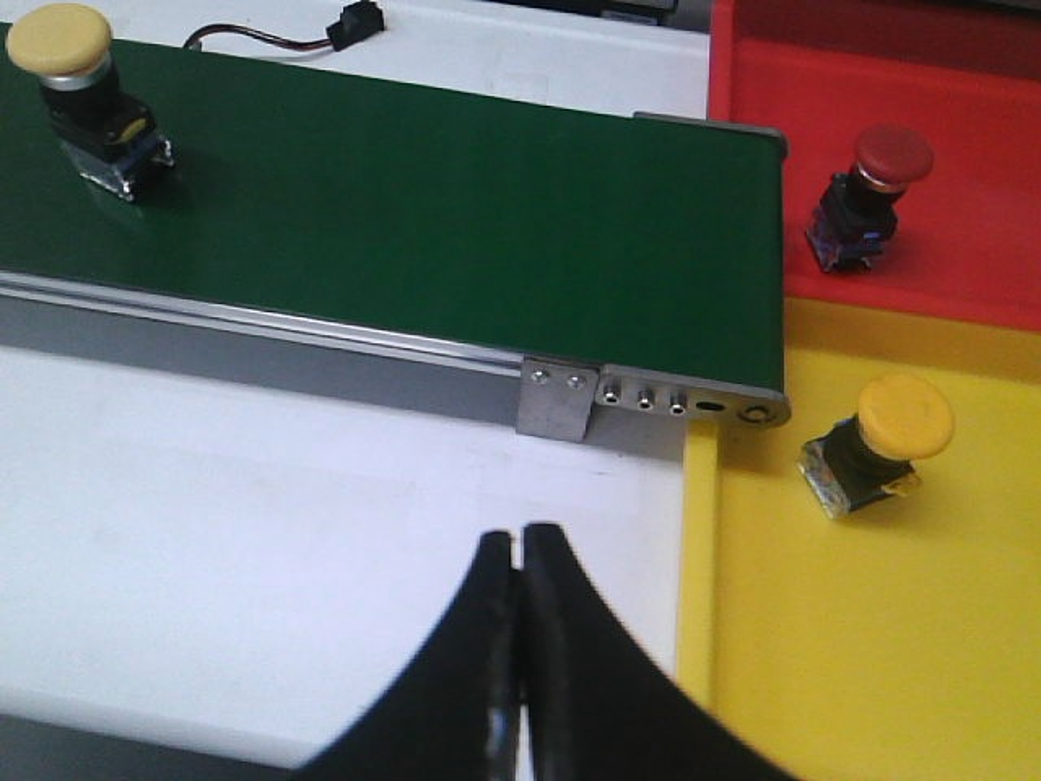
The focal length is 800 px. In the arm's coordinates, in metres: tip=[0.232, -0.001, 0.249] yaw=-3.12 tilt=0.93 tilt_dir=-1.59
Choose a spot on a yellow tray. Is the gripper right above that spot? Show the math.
Yellow tray: at (866, 643)
Spot straight below the gripper: (505, 779)
Error right in the image ≈ 0.156 m
Error up in the image ≈ 0.052 m
Image right, in the arm's axes = (cos(yaw), sin(yaw)) = (cos(-3.12), sin(-3.12)) = (-1.000, -0.022)
Image up, in the arm's axes = (-sin(yaw), cos(yaw)) = (0.022, -1.000)
Move = error right × image right + error up × image up = 0.156 × (-1.000, -0.022) + 0.052 × (0.022, -1.000) = (-0.155, -0.055) m
Goal = tip + move = (0.232, -0.001) + (-0.155, -0.055) = (0.077, -0.056) m
Length of the move = √((-0.155)² + (-0.055)²) = 0.164 m
Lined up (within 0.02 m)? 0.164 ≥ 0.02, so no
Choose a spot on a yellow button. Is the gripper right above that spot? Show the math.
Yellow button: at (905, 415)
Spot straight below the gripper: (505, 779)
Error right in the image ≈ 0.161 m
Error up in the image ≈ 0.123 m
Image right, in the arm's axes = (cos(yaw), sin(yaw)) = (cos(-3.12), sin(-3.12)) = (-1.000, -0.022)
Image up, in the arm's axes = (-sin(yaw), cos(yaw)) = (0.022, -1.000)
Move = error right × image right + error up × image up = 0.161 × (-1.000, -0.022) + 0.123 × (0.022, -1.000) = (-0.158, -0.127) m
Goal = tip + move = (0.232, -0.001) + (-0.158, -0.127) = (0.074, -0.128) m
Length of the move = √((-0.158)² + (-0.127)²) = 0.203 m
Lined up (within 0.02 m)? 0.203 ≥ 0.02, so no
